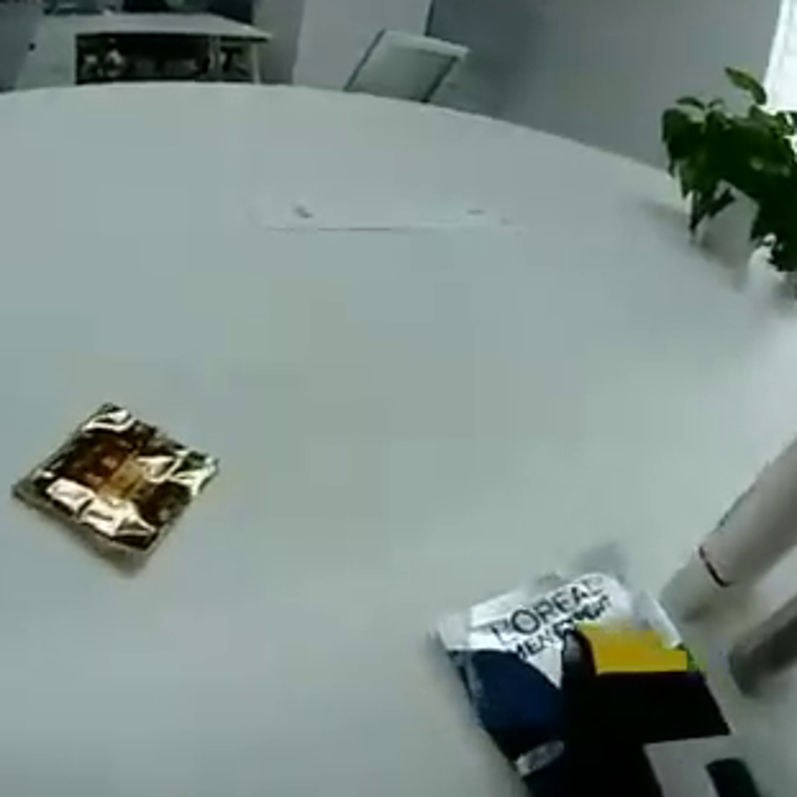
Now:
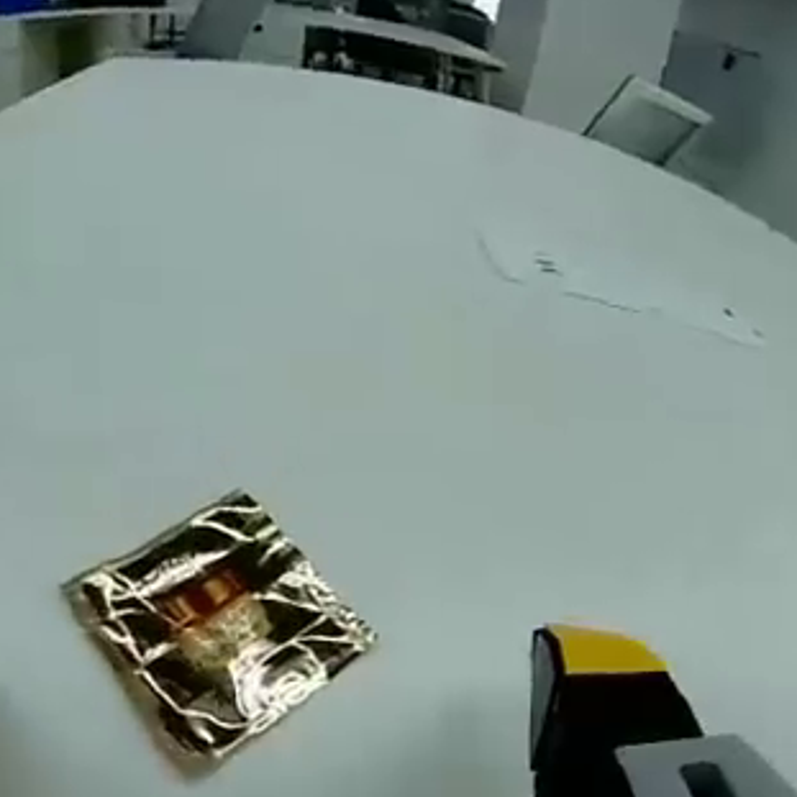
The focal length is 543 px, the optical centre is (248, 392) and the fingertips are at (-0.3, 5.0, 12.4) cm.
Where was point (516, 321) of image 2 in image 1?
[293, 262]
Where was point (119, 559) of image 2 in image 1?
[42, 464]
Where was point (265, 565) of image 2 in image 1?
[136, 439]
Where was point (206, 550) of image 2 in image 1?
[97, 440]
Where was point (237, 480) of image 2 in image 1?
[103, 399]
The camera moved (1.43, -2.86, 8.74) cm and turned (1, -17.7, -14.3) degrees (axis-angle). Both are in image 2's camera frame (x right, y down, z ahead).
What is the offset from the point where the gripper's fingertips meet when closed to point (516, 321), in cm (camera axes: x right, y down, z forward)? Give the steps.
Same point in image 1: (293, 262)
Lens distortion: too large to triangulate
Depth ≈ 25.7 cm
Right of the camera ≈ 14.0 cm
Down from the camera ≈ -3.7 cm
Offset = (right, down, depth) - fingertips = (14.0, -3.7, 25.7) - (-0.3, 5.0, 12.4) = (14.3, -8.7, 13.3) cm
If I closed now, would that point be between the fingertips? no
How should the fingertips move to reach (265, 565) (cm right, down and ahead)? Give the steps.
Same point in image 1: (136, 439)
Lens distortion: small
Without the rotation = (136, 439) rotated by (-1, 17.7, 14.3) degrees = (295, 440)
Shift in y = 440 - 565 = -125 px
Pixels from centre = 440 - 392 = 48 px
Depth = (focal length · move down - pixels from centre · move ahead) / shift = (543 · (-2.86) - 48 · 8.74) / (-125) = (-1552.98 - 419.52) / (-125) = -1972.5 / (-125) = 15.8 cm
Right of the camera ≈ 0.5 cm
Down from the camera ≈ 5.2 cm
Offset = (right, down, depth) - fingertips = (0.5, 5.2, 15.8) - (-0.3, 5.0, 12.4) = (0.8, 0.2, 3.4) cm
If I closed now, would that point be between the fingertips? no
